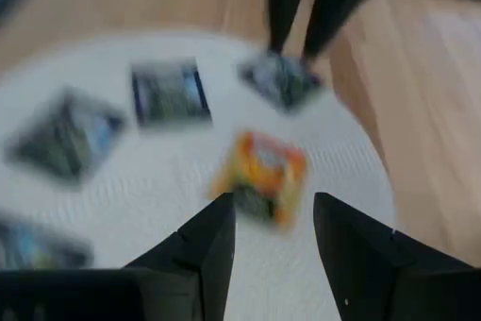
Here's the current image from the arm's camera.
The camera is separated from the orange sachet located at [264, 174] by 25.4 cm.
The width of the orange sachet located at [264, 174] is 6.7 cm.
